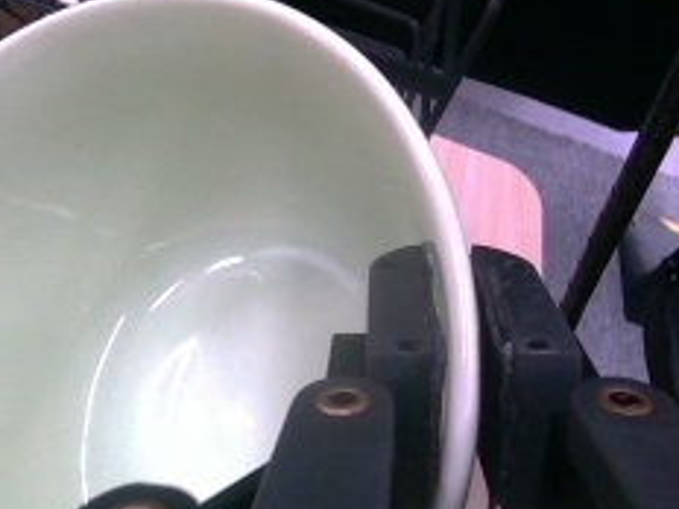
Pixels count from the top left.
Input: What's the depth of the pale green bowl at (103, 273) in this frame?
A) 0.17 m B) 0.26 m
Output: A)
Input: What's the depth of point (516, 109) in this frame?
A) 1.00 m B) 1.45 m
Output: B)
Input: What's the depth of point (30, 402) in this frame?
A) 0.33 m B) 0.16 m
Output: B)
Input: What's the depth of point (654, 215) in this frame?
A) 1.41 m B) 2.25 m
Output: A)
Input: What's the depth of point (566, 188) in this frame?
A) 1.39 m B) 0.64 m
Output: A)
Input: What's the depth of point (522, 475) in this frame?
A) 0.15 m B) 0.11 m C) 0.07 m
Output: C)
Input: Could you estimate how far point (586, 431) is from the camera?
A) 0.03 m B) 0.06 m C) 0.13 m
Output: B)
Input: Measure how far the pale green bowl at (103, 273) and point (516, 109) are from each other.
A) 1.41 m B) 5.71 m C) 2.25 m D) 3.58 m
Output: A)
